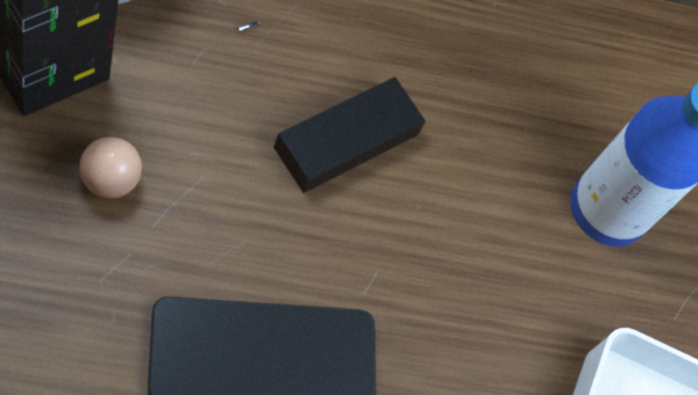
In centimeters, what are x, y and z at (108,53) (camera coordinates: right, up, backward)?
(-17.0, 10.2, -97.1)

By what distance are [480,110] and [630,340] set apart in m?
0.215

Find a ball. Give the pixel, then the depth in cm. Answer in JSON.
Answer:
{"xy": [110, 167], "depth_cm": 93.8}

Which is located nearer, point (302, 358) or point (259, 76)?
point (302, 358)

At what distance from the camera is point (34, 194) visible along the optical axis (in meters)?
0.962

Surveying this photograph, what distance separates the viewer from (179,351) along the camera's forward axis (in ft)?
3.048

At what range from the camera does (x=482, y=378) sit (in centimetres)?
97.6

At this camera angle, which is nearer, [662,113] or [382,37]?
[662,113]

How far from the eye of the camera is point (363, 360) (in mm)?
954

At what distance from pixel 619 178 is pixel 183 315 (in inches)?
12.58

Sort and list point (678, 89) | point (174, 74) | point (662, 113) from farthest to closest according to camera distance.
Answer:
1. point (678, 89)
2. point (174, 74)
3. point (662, 113)

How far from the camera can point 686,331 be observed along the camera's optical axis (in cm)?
102.6

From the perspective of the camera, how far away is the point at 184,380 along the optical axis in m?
0.922

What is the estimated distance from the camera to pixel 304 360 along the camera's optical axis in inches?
37.22

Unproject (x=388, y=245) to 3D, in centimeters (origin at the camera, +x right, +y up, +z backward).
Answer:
(2.9, -3.5, -100.3)

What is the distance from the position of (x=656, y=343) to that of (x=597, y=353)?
4.2cm

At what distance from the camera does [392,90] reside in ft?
3.377

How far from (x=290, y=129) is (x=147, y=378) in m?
0.208
